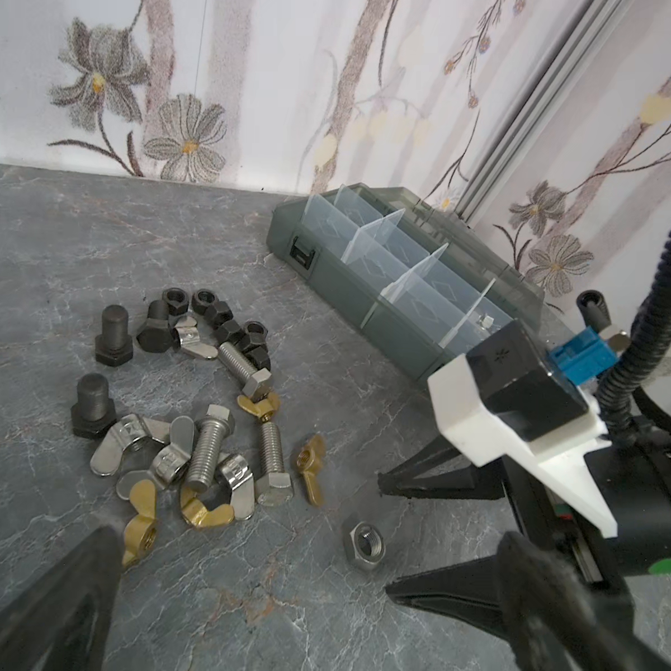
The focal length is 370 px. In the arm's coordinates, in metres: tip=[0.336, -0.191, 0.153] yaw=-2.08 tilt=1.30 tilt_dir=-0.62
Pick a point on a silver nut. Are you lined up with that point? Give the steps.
Silver nut: at (364, 543)
Where the gripper would land if lowered straight down: (200, 653)
Error right in the picture ≈ 0.099 m
Error up in the picture ≈ 0.059 m
Picture right, in the arm's axes = (cos(yaw), sin(yaw)) = (cos(-2.08), sin(-2.08)) = (-0.487, -0.873)
Picture up, in the arm's axes = (-sin(yaw), cos(yaw)) = (0.873, -0.487)
Move = error right · picture right + error up · picture up = 0.099 · (-0.487, -0.873) + 0.059 · (0.873, -0.487) = (0.003, -0.115) m
New position = tip + move = (0.336, -0.191) + (0.003, -0.115) = (0.339, -0.306) m
Length of the move = √(0.003² + (-0.115)²) = 0.115 m
Lined up (within 0.02 m)? 0.115 ≥ 0.02, so no
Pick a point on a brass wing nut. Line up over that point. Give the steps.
Brass wing nut: at (140, 532)
Where the gripper would land if lowered straight down: (200, 653)
Error right in the picture ≈ -0.042 m
Error up in the picture ≈ 0.042 m
Picture right, in the arm's axes = (cos(yaw), sin(yaw)) = (cos(-2.08), sin(-2.08)) = (-0.487, -0.873)
Picture up, in the arm's axes = (-sin(yaw), cos(yaw)) = (0.873, -0.487)
Move = error right · picture right + error up · picture up = -0.042 · (-0.487, -0.873) + 0.042 · (0.873, -0.487) = (0.057, 0.016) m
New position = tip + move = (0.336, -0.191) + (0.057, 0.016) = (0.393, -0.175) m
Length of the move = √(0.057² + 0.016²) = 0.059 m
Already lined up (within 0.02 m)? 0.059 ≥ 0.02, so no
